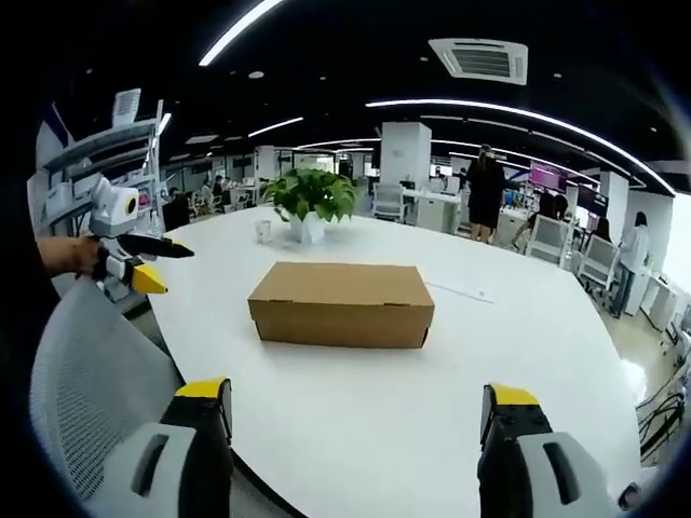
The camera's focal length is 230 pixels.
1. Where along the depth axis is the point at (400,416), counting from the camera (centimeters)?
25.8 centimeters.
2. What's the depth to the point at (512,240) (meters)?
2.524 meters.
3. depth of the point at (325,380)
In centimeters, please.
31.3 centimeters.
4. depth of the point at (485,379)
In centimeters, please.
30.3 centimeters.
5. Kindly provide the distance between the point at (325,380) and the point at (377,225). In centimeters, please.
101.2 centimeters.
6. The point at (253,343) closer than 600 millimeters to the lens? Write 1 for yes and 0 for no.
1
